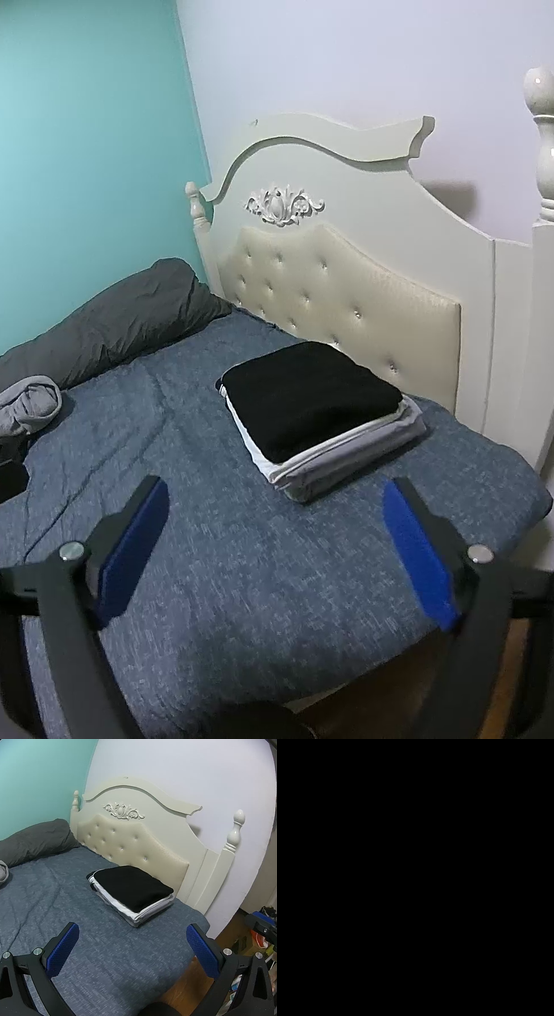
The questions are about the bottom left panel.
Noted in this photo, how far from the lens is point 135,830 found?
771mm

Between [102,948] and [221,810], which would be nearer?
[102,948]

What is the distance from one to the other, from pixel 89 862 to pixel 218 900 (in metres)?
0.918

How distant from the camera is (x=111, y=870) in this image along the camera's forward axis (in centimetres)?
64.8

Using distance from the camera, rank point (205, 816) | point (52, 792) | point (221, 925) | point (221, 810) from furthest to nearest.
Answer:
point (52, 792), point (221, 925), point (205, 816), point (221, 810)

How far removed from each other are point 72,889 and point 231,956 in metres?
0.733

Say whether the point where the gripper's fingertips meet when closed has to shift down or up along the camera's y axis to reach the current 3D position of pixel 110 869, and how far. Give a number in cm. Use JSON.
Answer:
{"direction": "up", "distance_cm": 8.2}

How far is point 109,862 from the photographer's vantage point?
3.158 ft

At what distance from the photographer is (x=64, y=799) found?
3.341ft

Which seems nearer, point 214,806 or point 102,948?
point 102,948

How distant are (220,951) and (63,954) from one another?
11.3 centimetres

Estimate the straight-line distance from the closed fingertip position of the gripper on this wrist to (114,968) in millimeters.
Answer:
336

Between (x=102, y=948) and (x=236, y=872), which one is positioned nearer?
(x=102, y=948)

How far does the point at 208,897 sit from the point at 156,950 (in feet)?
1.284

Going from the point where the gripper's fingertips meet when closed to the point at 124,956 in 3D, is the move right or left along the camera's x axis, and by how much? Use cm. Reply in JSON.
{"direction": "left", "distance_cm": 3.9}

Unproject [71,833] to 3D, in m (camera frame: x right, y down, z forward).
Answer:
(-0.583, -0.400, 1.005)

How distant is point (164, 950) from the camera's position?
0.427 m

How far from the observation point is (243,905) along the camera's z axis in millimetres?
1601

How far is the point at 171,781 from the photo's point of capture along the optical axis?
0.631 meters

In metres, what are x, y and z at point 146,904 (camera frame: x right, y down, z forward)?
(0.028, 0.098, 0.476)

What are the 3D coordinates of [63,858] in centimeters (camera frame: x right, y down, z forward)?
(-59.8, -15.6, 91.7)

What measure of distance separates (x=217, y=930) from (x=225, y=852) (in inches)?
20.50

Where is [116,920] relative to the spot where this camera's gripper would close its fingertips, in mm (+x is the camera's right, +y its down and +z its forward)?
(-89, 143, 401)

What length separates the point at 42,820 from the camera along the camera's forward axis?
0.940 meters

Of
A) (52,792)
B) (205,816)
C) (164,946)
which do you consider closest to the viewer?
(164,946)

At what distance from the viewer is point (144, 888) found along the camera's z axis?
52.2cm

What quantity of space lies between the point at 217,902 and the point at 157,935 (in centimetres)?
44.7
